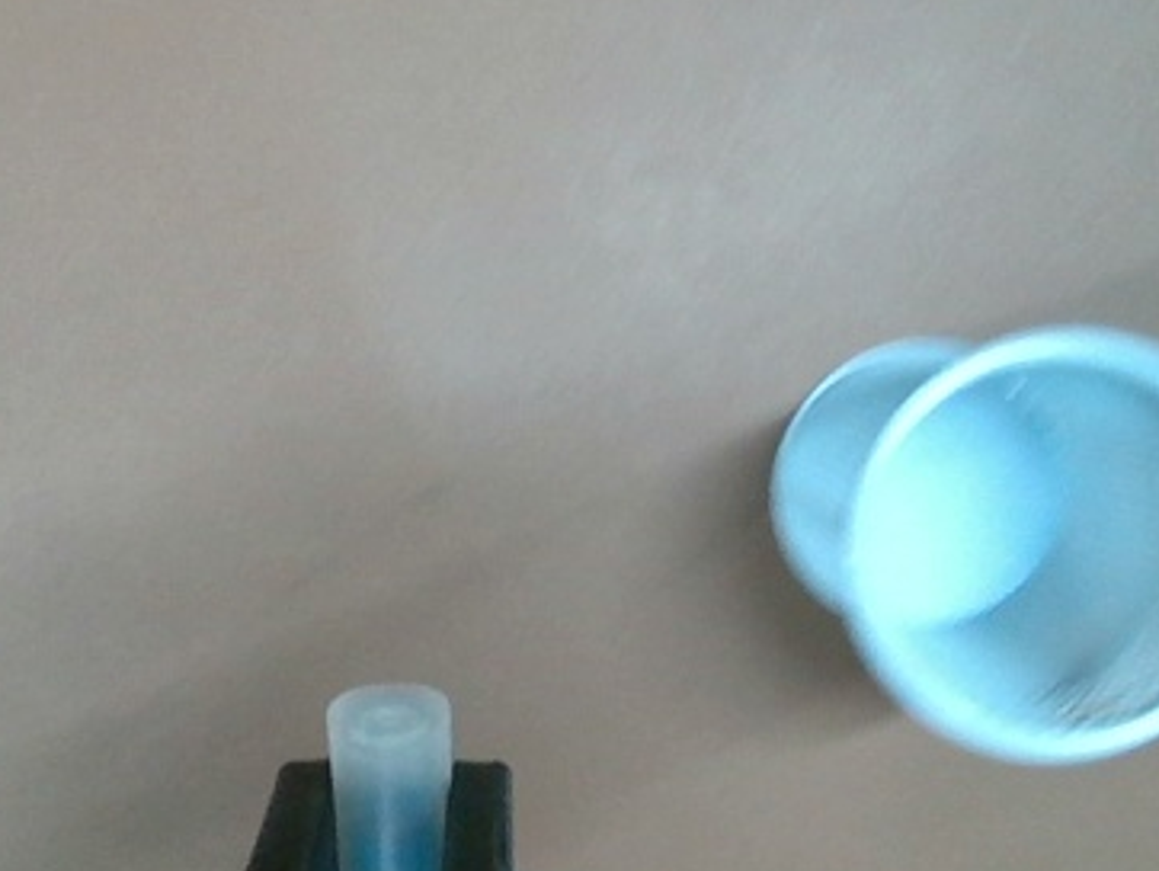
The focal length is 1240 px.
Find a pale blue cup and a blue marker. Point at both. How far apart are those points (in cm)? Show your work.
Pale blue cup: pixel (1032, 517), depth ≈ 34.5 cm
Blue marker: pixel (385, 728), depth ≈ 14.9 cm
Gap across the image ≈ 16.6 cm
Depth gap = 34.5 - 14.9 = 19.6 cm
Distance = √(gap across the image² + depth gap²) = √(16.6² + 19.6²) = 25.7 cm
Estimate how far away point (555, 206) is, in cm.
36.0
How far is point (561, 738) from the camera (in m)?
0.362
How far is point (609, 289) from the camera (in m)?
0.359
